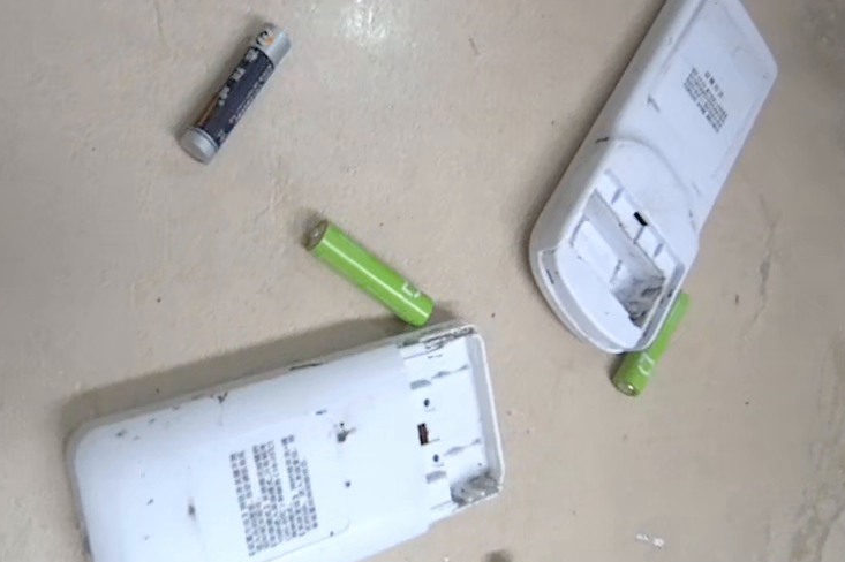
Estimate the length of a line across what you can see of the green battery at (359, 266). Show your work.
True span: about 4.5 cm
Edges: (310, 230), (429, 317)
Span in the image = sqrt((429 - 310)^2 + (317 - 230)^2) = 147 px
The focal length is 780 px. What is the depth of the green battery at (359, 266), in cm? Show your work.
Distance from the camera = focal length * true span / span in the image = 780 * 4.5 / 147 = 23.9 cm
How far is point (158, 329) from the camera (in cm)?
20.8
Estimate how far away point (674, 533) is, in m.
0.29
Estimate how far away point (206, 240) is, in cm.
21.5
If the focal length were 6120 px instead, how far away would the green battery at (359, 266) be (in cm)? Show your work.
Distance from the camera = focal length * true span / span in the image = 6120 * 4.5 / 147 = 187.3 cm
